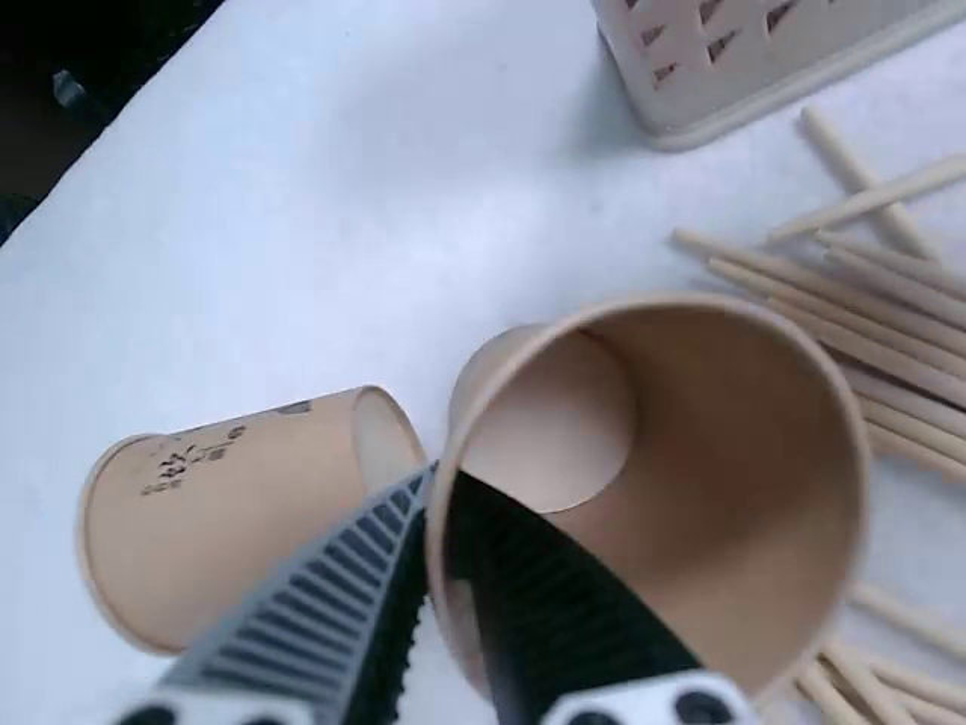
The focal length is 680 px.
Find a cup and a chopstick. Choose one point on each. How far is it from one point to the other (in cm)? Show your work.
Cup: pixel (192, 512), depth ≈ 19.0 cm
Chopstick: pixel (861, 177), depth ≈ 18.6 cm
Offset across the image ≈ 20.5 cm
Depth offset = 19.0 - 18.6 = 0.4 cm
Distance = sqrt(offset across the image^2 + depth offset^2) = sqrt(20.5^2 + 0.4^2) = 20.5 cm
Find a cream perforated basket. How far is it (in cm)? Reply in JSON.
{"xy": [705, 67], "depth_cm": 19.4}
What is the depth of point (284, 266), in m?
0.280
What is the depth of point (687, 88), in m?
0.200
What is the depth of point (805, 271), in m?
0.187
